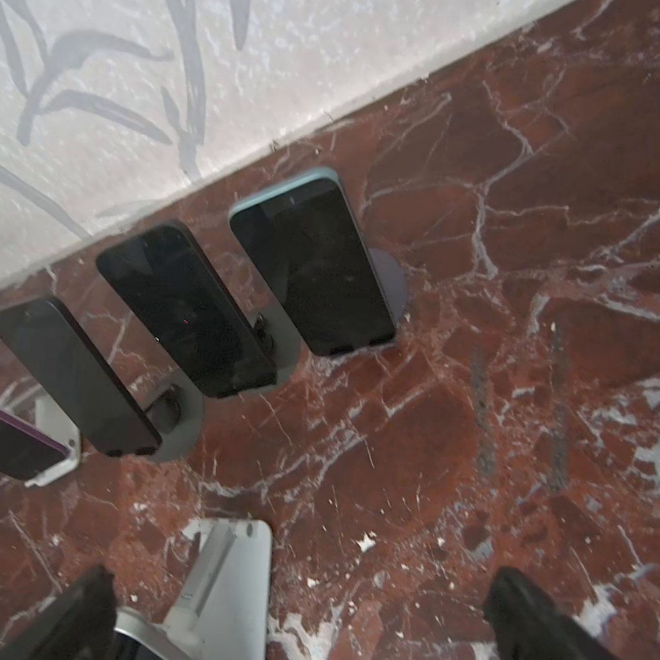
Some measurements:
The separation between the fingertips and the silver stand at (231,590) measures 249 mm.
